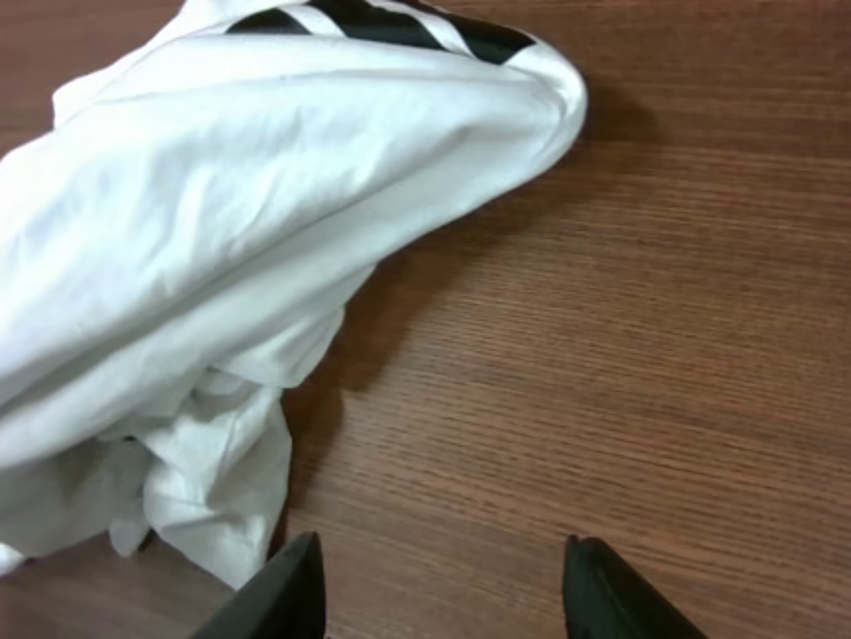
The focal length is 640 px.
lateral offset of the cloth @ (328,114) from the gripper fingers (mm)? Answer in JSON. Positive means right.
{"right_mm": -43}

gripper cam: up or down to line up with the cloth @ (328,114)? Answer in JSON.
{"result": "up"}

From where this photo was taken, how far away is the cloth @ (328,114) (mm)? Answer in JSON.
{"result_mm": 204}

